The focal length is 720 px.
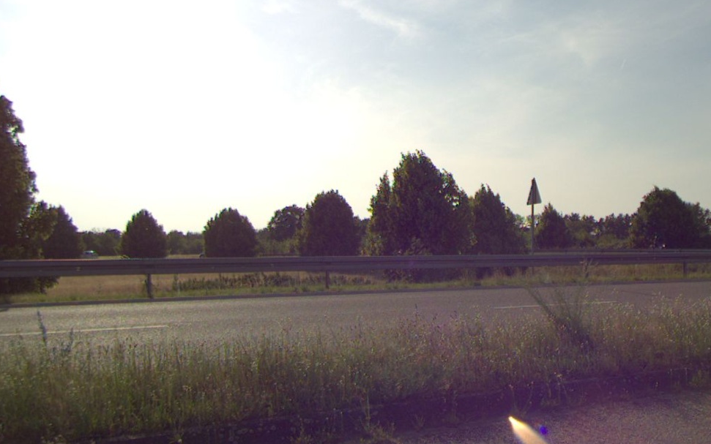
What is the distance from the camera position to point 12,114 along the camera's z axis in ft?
58.6

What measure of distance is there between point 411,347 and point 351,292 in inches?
324

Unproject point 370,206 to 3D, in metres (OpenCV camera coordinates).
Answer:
(0.64, -0.60, 29.19)

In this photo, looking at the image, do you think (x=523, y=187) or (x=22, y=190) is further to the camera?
(x=523, y=187)

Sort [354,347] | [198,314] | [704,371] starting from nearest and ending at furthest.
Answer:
[354,347] → [704,371] → [198,314]

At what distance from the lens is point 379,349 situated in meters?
6.34

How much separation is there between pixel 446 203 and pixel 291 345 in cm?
2251

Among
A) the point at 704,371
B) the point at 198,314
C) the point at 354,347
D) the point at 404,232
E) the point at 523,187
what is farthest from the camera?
the point at 404,232

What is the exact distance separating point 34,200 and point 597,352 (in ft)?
53.4

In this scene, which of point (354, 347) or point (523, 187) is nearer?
point (354, 347)

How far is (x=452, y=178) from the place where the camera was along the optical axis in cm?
2982

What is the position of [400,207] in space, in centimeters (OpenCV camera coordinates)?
(182, -54, 2785)

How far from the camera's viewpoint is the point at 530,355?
6.55 meters

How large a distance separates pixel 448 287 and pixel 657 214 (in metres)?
69.5

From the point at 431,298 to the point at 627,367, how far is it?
6662 mm

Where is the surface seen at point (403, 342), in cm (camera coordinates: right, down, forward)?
(43, 103, 637)

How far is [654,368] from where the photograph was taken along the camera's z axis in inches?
265

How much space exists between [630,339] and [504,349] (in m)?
1.53

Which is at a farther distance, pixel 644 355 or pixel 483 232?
pixel 483 232

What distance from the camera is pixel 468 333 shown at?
6.91 metres

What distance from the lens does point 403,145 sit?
2984 centimetres

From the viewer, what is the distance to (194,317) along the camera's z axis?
10.8 m

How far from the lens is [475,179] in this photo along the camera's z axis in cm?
4075
